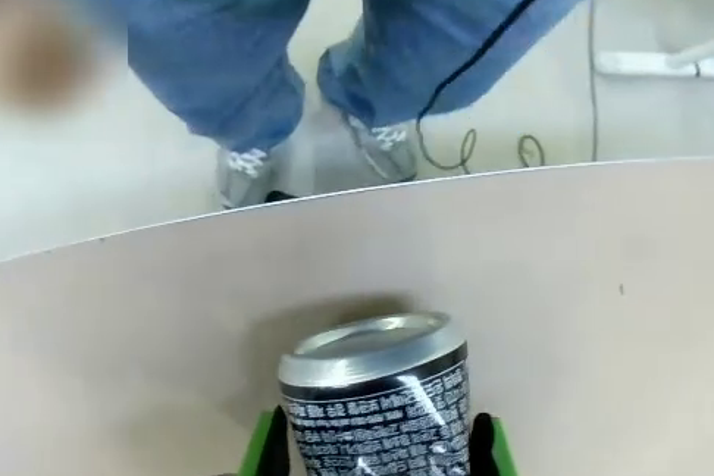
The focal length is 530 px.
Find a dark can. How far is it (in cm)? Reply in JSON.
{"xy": [375, 388], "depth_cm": 11.7}
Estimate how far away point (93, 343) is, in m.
0.15
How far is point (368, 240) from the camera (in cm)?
16.1
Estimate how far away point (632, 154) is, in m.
1.09
